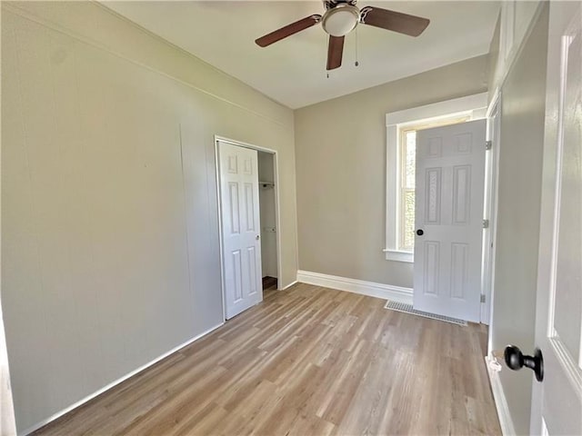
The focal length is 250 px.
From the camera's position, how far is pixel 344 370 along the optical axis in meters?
1.98

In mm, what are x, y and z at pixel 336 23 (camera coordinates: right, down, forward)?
(284, -1231, 1562)

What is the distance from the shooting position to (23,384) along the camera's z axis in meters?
1.46

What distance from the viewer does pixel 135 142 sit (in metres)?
1.97

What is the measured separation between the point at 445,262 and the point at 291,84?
2732 millimetres

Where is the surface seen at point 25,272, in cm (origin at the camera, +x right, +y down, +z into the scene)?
(-156, 32, 146)

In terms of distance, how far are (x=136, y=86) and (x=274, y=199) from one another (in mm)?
2263

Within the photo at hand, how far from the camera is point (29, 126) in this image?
145cm

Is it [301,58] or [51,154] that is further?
[301,58]

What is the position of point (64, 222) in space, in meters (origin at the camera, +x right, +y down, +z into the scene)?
(-1.47, 0.03, 1.60)

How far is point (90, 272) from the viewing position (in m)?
1.73

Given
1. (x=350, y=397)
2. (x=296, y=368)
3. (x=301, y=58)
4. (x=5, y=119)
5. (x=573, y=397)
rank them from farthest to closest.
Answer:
(x=301, y=58), (x=296, y=368), (x=350, y=397), (x=5, y=119), (x=573, y=397)

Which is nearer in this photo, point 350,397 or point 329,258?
point 350,397

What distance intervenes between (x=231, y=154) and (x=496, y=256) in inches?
103

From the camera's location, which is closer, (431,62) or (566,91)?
(566,91)

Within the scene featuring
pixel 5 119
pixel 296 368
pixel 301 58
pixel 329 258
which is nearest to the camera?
pixel 5 119

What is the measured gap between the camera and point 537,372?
613 millimetres

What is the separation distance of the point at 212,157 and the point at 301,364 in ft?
7.00

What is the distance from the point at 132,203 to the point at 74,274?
0.61 metres

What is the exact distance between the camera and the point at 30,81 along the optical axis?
1446mm

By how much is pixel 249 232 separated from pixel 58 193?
6.13ft

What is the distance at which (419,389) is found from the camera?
177 centimetres

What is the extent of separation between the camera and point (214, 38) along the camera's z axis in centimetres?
215
